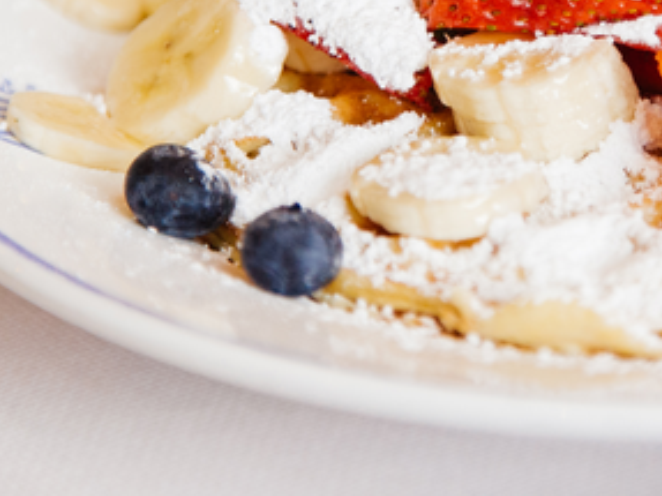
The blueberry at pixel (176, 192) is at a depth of 32.4 centimetres.
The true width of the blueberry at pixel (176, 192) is 1.8 centimetres.
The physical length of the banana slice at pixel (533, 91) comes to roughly 3.3 centimetres.
